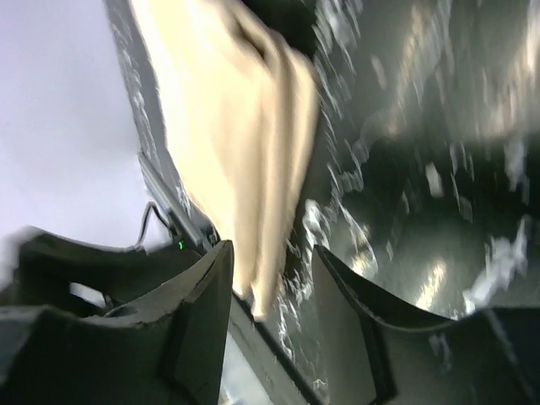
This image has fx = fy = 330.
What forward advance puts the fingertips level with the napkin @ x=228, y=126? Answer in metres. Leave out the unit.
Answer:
0.14
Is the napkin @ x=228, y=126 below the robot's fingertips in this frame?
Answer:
no
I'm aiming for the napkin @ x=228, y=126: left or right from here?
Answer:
left
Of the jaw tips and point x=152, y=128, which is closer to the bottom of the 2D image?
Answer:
the jaw tips
